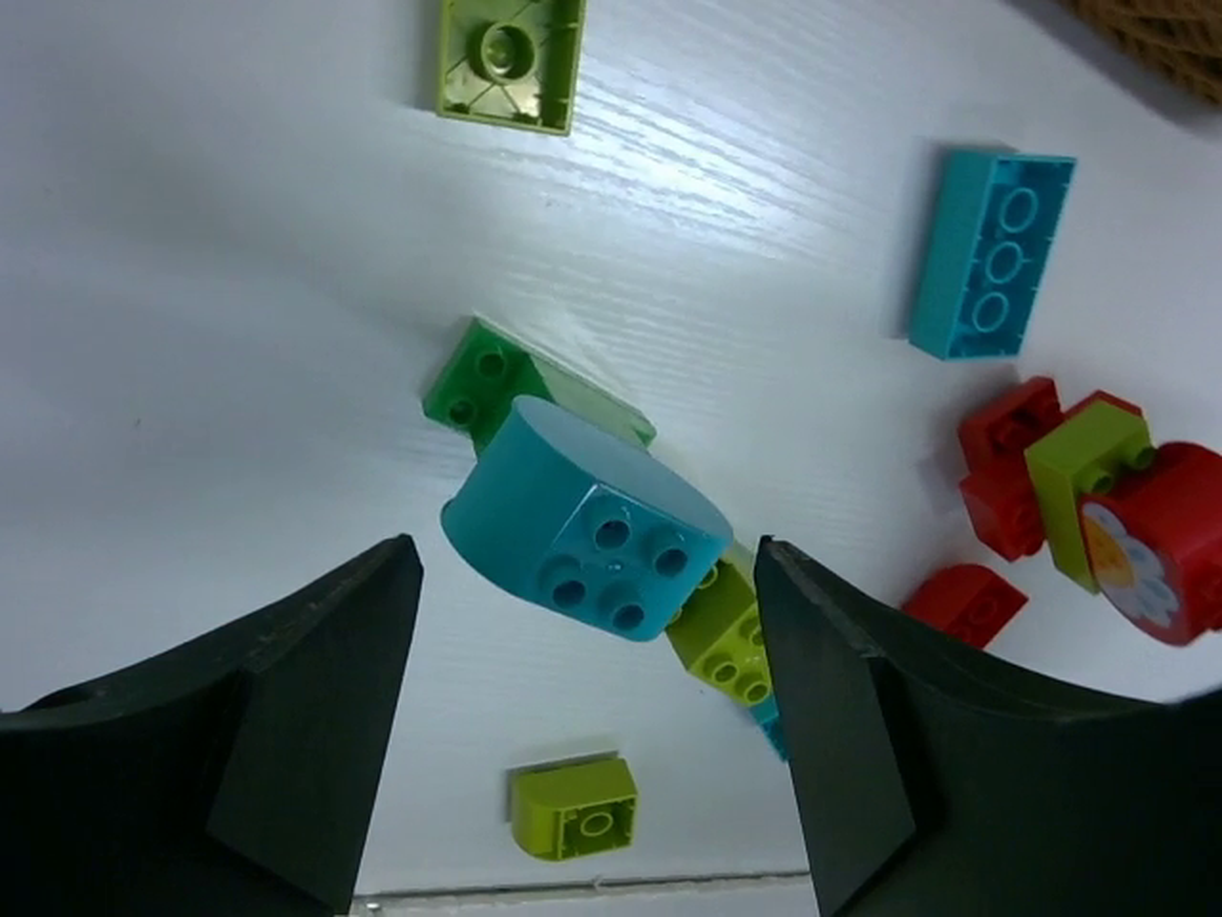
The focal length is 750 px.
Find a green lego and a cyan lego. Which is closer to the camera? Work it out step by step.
Green lego: pixel (510, 52), depth ≈ 17.1 cm
Cyan lego: pixel (566, 516), depth ≈ 14.2 cm
Compare the depths: 14.2 < 17.1
Answer: cyan lego
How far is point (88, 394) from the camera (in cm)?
19.3
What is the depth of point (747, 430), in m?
0.259
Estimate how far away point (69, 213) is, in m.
0.175
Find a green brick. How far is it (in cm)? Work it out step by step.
Pixel: (569, 810)
Endpoints: (512, 820), (637, 802)
Span in the image = √((637 - 512)² + (820 - 802)²) = 126 px
Physical span ≈ 5.1 cm
Depth = focal length × physical span / span in the image = 750 × 5.1 / 126 = 30.4 cm
